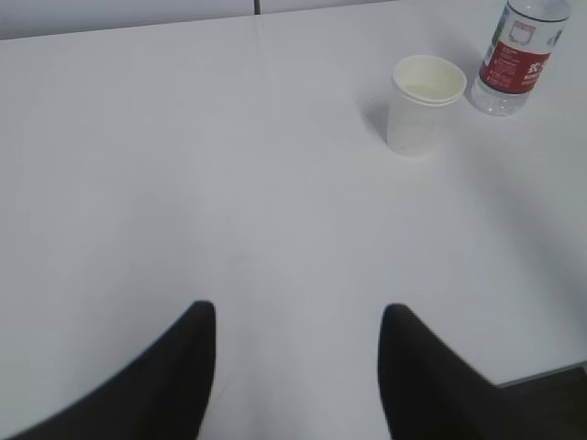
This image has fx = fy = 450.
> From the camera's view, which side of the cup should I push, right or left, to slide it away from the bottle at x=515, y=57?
right
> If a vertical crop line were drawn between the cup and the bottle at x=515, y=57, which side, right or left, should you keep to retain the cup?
left
